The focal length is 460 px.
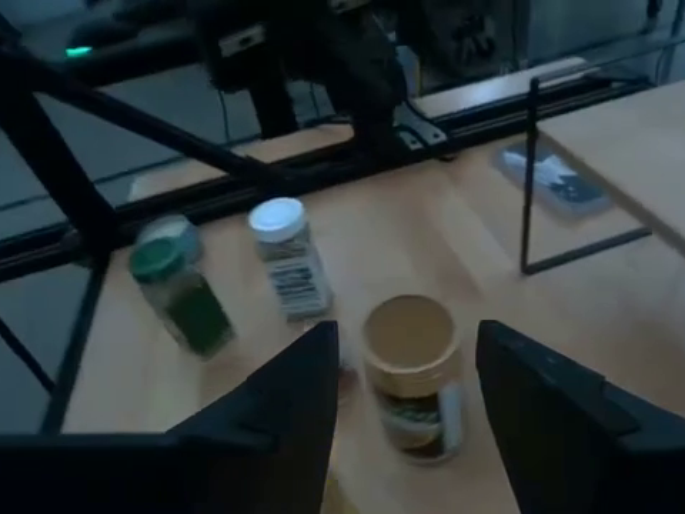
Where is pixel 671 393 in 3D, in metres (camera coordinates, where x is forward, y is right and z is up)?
(0.310, 0.230, -0.095)

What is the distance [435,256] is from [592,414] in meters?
0.41

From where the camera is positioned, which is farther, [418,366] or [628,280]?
[628,280]

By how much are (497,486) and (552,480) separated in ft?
0.84

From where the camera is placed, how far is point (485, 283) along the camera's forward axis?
0.42 m

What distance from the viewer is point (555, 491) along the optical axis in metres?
0.07

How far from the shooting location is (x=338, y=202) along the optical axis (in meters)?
0.57

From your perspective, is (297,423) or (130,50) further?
(130,50)

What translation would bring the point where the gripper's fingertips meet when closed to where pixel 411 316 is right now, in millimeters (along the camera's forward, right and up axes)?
(160, 25, -16)

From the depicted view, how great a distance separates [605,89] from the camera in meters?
0.62

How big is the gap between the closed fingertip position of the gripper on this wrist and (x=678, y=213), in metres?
0.21

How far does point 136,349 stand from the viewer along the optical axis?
455 millimetres

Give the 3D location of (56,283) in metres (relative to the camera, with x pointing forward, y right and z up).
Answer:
(0.587, -0.353, -0.033)

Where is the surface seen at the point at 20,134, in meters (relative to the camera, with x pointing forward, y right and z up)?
(0.487, -0.329, 0.125)

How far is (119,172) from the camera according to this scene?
255.8cm

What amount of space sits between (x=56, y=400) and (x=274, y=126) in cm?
71.0

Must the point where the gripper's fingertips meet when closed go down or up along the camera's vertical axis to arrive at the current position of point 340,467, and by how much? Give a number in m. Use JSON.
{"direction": "down", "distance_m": 0.128}

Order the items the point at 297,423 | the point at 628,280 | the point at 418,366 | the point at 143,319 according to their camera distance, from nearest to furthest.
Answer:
the point at 297,423 → the point at 418,366 → the point at 628,280 → the point at 143,319

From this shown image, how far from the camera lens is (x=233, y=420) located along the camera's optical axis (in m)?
0.06

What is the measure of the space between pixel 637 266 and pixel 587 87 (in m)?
0.35

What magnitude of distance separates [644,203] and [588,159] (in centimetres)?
5.2

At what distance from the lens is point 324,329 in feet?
0.32

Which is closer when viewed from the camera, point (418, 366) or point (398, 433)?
point (418, 366)

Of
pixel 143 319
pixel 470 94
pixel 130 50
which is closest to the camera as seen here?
pixel 143 319

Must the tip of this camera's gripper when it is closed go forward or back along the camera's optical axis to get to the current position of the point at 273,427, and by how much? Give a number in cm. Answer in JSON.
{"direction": "back", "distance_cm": 4.9}

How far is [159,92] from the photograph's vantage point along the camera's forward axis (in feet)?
10.71

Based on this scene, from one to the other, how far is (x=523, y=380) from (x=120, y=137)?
10.858ft
